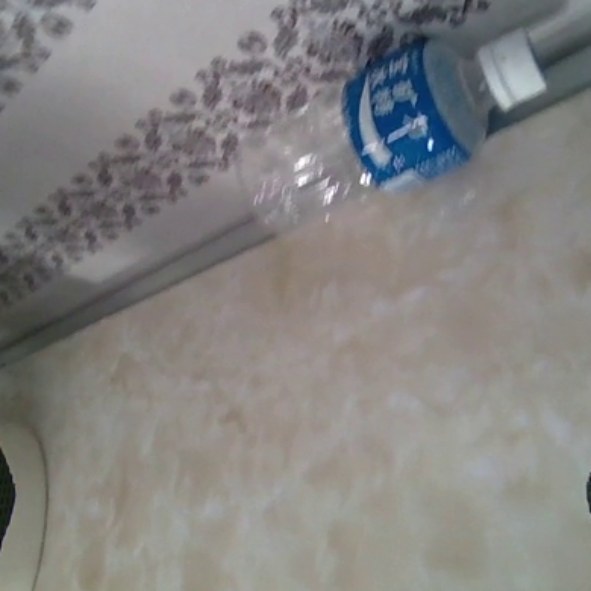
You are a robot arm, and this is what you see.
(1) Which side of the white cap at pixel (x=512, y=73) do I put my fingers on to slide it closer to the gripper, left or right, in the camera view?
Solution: right
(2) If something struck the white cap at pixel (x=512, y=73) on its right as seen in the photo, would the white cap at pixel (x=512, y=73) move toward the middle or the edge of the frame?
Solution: the middle
